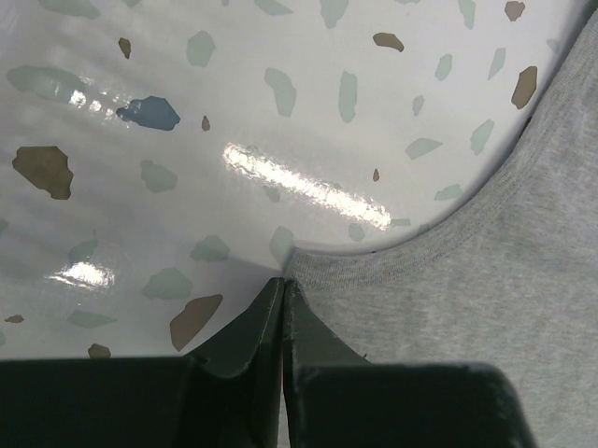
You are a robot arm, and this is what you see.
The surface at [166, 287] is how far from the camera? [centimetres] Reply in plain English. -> The z-distance from the camera to the surface at [166, 287] is 13.8 centimetres.
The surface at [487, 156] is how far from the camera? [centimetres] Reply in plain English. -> The z-distance from the camera to the surface at [487, 156] is 17.1 centimetres.
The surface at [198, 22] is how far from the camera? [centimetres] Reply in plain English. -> The z-distance from the camera to the surface at [198, 22] is 12.5 centimetres.
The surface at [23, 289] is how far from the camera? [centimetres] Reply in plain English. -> The z-distance from the camera to the surface at [23, 289] is 12.4 centimetres.
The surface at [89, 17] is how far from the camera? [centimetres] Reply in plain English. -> The z-distance from the camera to the surface at [89, 17] is 11.5 centimetres.
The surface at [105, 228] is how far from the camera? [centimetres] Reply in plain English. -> The z-distance from the camera to the surface at [105, 228] is 12.8 centimetres.
